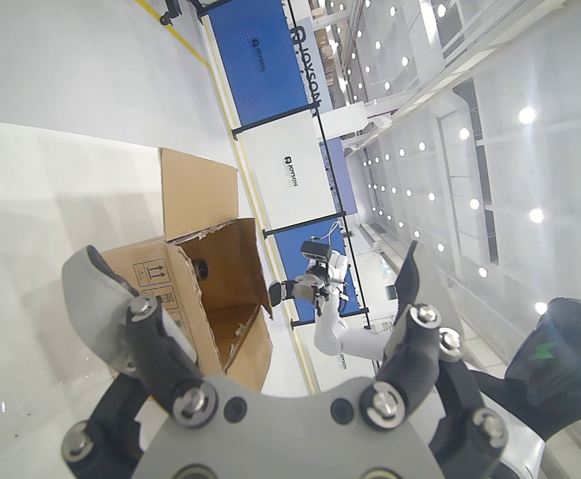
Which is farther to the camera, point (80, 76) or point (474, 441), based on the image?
point (80, 76)

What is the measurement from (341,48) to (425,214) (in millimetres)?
5302

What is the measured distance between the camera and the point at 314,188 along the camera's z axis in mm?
3172

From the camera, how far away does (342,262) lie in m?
0.71

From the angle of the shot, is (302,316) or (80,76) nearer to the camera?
(80,76)

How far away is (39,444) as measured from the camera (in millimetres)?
254

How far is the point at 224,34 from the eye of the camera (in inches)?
113.39

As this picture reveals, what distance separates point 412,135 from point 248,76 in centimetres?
501.1

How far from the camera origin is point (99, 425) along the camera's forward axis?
7.0cm

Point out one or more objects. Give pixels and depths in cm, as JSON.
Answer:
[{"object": "box", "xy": [222, 277], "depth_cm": 63.8}]

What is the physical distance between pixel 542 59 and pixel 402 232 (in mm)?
4938

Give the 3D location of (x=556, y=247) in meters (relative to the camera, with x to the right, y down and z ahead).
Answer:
(4.008, 0.130, 3.500)

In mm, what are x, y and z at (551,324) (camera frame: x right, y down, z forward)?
(511, 168, 455)

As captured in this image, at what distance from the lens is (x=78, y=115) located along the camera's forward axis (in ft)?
3.50

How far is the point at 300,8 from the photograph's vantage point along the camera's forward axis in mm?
3725

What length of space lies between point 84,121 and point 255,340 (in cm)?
129.5

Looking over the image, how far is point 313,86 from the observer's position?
300.7 centimetres

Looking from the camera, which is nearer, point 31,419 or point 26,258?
point 31,419
